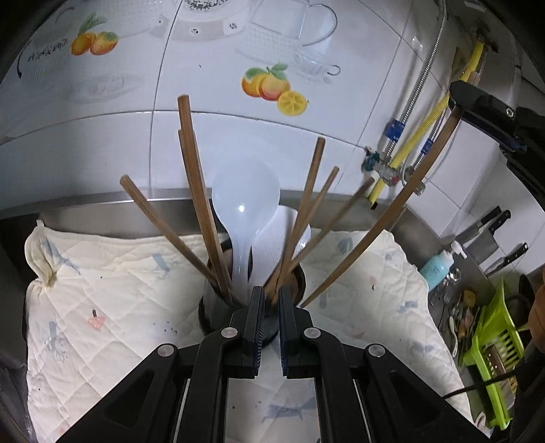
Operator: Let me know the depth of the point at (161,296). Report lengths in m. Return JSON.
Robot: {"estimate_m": 0.256}
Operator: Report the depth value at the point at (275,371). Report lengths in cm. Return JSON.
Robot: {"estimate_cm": 23.1}
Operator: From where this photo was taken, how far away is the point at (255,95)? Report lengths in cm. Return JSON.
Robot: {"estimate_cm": 21.8}
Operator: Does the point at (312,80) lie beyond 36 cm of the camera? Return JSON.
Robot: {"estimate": false}
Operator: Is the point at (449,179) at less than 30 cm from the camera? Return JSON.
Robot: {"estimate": false}
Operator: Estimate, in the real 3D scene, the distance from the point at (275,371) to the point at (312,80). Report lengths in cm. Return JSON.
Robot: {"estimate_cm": 39.0}
